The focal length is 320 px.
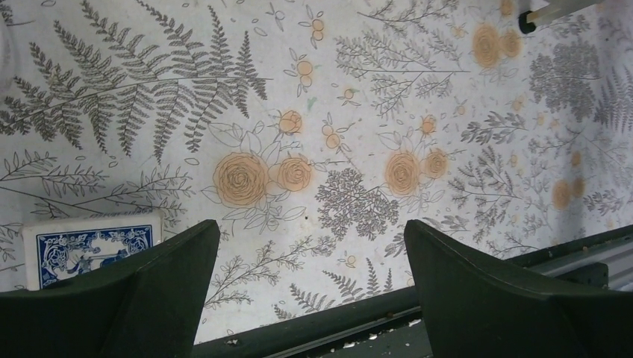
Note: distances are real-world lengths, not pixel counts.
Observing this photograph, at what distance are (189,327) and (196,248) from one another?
27mm

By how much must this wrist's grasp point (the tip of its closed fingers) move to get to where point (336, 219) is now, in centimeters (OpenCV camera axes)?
(1.7, 1.2, 11.7)

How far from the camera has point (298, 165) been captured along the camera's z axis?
25.0 centimetres

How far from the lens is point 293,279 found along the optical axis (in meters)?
0.253

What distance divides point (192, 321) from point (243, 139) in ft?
0.464

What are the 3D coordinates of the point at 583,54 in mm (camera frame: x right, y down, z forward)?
(344, -166, 412)

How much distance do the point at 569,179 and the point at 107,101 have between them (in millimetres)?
507

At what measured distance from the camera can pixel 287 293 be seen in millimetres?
251

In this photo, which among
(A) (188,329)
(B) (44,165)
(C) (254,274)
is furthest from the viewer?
(C) (254,274)

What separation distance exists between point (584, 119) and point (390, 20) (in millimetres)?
329

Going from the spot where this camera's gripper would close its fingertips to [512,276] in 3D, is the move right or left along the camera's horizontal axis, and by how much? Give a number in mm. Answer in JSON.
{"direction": "right", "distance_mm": 51}

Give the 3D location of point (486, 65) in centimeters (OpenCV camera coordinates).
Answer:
(17.8, -12.4, 33.6)

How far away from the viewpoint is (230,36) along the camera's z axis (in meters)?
0.223

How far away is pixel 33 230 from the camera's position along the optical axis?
16.7cm

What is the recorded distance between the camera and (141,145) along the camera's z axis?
20.3cm

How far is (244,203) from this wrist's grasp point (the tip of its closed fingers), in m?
0.098

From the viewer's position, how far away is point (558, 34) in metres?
0.388

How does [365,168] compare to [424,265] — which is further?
[365,168]

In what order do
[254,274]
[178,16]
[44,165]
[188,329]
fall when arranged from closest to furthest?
[188,329]
[44,165]
[178,16]
[254,274]

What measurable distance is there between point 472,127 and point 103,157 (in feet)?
1.064

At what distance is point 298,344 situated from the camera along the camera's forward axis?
26.1cm

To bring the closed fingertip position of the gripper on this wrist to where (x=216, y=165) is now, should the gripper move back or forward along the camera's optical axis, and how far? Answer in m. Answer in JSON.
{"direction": "forward", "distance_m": 0.074}

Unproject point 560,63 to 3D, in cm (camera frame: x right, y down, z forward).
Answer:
(30.1, -14.7, 39.3)

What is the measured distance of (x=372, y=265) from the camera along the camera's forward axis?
0.285 metres

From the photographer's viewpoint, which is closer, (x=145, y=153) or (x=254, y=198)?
(x=145, y=153)

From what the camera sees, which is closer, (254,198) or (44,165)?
(44,165)
